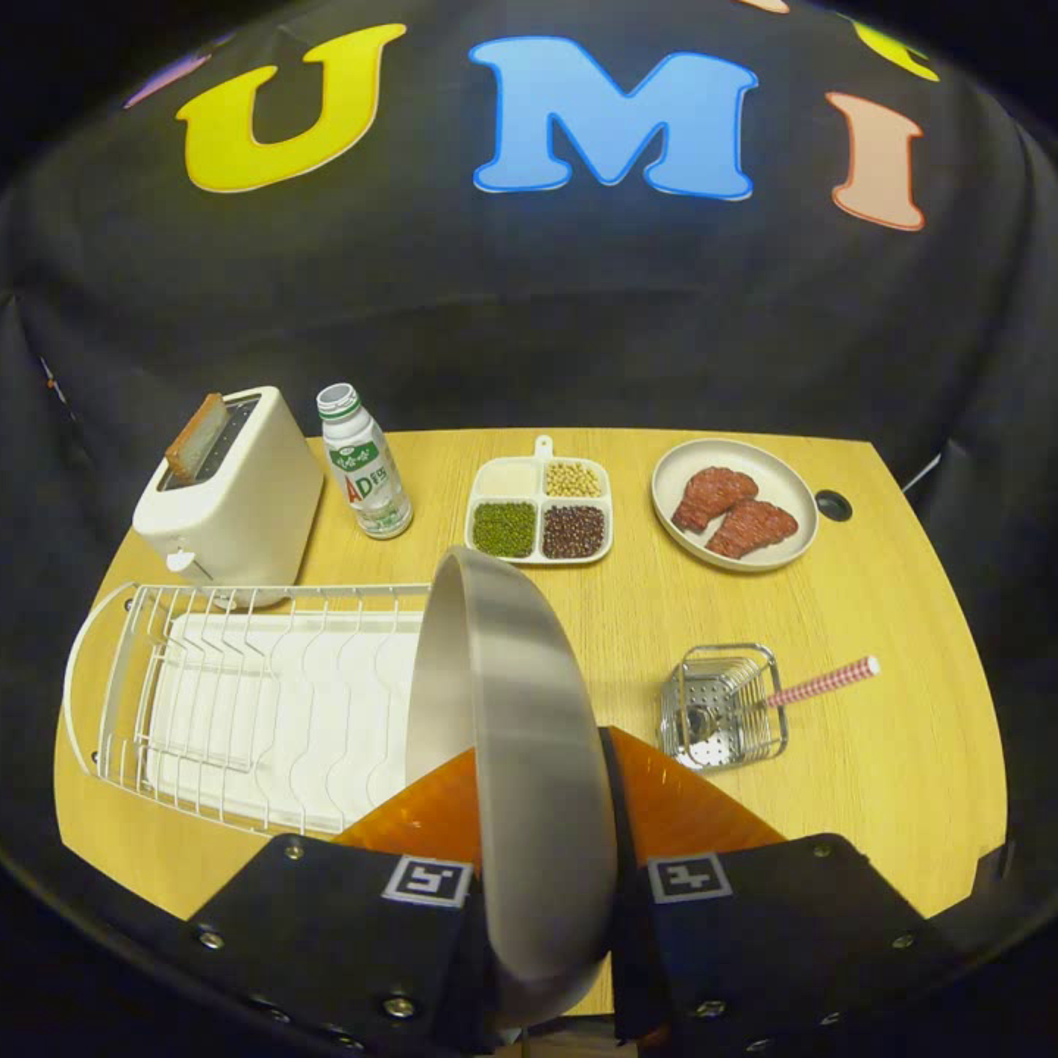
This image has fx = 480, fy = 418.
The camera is 40.6 centimetres above the table.
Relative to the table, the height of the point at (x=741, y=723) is 2.0 centimetres.
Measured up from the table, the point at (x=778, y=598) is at 0.0 centimetres.
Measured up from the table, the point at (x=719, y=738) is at 1.9 centimetres.
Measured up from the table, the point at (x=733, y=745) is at 1.7 centimetres.
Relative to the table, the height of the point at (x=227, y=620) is 1.6 centimetres.
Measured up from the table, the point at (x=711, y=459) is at 1.5 centimetres.
